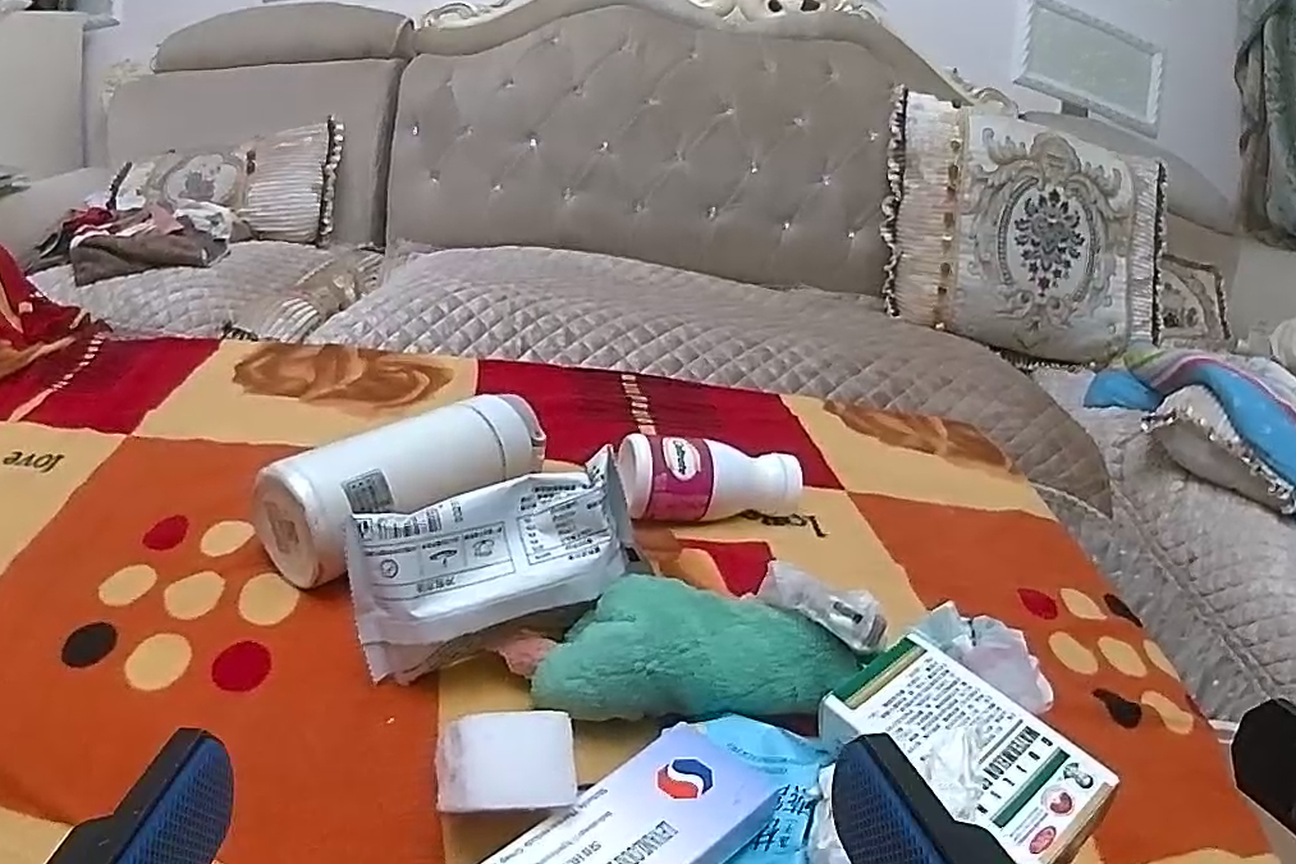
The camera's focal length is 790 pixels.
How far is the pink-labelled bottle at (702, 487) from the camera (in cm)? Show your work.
True size ~ 4.9 cm
Opposite edges: (701, 438), (703, 522)
Size in pixels = sqrt((703 - 701)**2 + (522 - 438)**2) = 84 px
Distance from the camera = focal length * true size / size in pixels = 790 * 4.9 / 84 = 46.1 cm
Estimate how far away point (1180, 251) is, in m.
1.418
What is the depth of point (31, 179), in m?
1.500
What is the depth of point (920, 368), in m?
1.166
